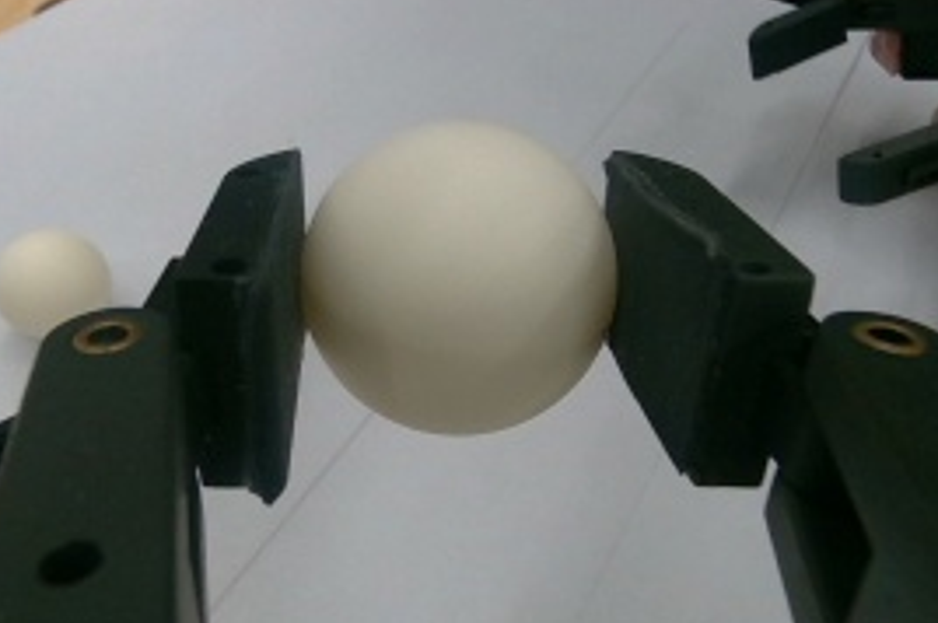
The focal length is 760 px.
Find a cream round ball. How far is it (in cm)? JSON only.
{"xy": [460, 278], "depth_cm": 9.6}
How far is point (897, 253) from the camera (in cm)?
33.8
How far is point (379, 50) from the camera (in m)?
0.421
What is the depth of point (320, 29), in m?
0.431
